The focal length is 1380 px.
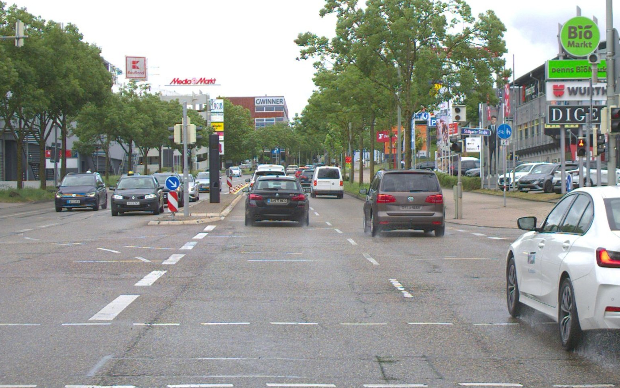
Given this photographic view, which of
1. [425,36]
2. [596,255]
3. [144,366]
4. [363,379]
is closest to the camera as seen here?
[363,379]

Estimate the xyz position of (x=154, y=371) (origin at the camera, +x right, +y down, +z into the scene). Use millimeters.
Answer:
(-1165, 1323, 10326)

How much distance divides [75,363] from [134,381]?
0.81 metres

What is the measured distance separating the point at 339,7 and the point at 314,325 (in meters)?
47.9

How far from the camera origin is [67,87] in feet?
256

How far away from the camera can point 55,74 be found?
78.2 meters

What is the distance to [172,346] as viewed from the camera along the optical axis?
38.9 feet

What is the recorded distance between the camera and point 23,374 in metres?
10.0

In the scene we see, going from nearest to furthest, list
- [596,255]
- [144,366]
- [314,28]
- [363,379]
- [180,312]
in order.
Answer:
[363,379] → [144,366] → [596,255] → [180,312] → [314,28]

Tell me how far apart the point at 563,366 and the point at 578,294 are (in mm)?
1253

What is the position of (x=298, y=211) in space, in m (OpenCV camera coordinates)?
(-0.31, 0.48, 38.66)

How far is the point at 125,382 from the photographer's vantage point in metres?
9.73

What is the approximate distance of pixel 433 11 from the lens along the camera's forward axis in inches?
2386

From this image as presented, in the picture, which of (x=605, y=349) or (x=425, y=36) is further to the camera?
(x=425, y=36)

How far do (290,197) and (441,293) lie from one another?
69.6 feet

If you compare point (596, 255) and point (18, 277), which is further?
point (18, 277)

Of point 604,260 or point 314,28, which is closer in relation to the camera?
point 604,260

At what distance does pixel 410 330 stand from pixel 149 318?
8.97 ft

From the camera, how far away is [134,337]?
12401mm

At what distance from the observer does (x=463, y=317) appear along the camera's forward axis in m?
14.5

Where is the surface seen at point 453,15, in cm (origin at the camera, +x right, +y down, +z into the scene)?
(606, -745, 5793)

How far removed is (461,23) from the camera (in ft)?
192

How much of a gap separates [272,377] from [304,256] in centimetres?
1402
